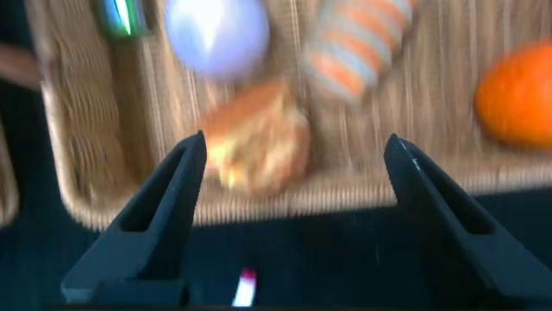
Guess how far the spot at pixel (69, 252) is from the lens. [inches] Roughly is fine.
It's 9 inches away.

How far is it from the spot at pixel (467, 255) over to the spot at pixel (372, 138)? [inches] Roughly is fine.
About 7 inches apart.

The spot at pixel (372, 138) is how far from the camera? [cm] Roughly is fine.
Somewhere near 23 centimetres.

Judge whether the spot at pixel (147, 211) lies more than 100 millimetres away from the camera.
No.

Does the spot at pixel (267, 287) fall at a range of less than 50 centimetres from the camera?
Yes.

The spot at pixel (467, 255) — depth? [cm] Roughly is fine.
7 centimetres, roughly.

